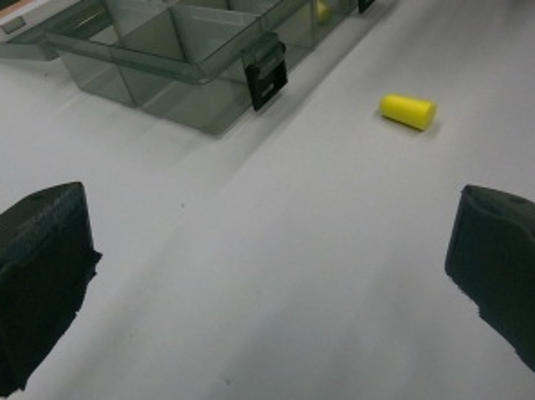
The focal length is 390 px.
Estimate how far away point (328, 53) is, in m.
0.239
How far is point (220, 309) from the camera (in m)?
0.139
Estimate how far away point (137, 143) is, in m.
0.213
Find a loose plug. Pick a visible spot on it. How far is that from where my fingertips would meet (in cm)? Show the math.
Where the fingertips would meet: at (278, 238), depth ≈ 11.2 cm
Loose plug: at (408, 110), depth ≈ 17.8 cm
Forward = object depth - fingertip depth = 17.8 - 11.2 = 6.6 cm
Right of the fingertips ≈ 6.6 cm
Down from the fingertips ≈ -5.5 cm
Total distance = √(forward² + right² + down²) = √(6.6² + 6.6² + (-5.5)²) = 10.8 cm
